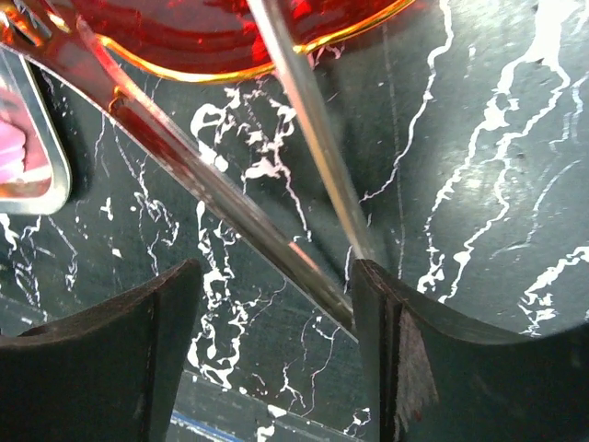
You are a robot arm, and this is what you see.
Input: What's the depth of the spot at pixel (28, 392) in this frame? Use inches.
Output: Approximately 2.1 inches.
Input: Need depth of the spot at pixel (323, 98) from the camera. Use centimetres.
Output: Approximately 16.6 centimetres.
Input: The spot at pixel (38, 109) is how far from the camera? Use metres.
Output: Approximately 0.202 metres.
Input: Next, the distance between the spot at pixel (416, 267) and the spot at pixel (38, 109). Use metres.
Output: Approximately 0.228 metres.
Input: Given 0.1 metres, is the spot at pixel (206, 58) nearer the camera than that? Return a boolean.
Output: False
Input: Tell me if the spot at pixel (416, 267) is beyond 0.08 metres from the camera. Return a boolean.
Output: True
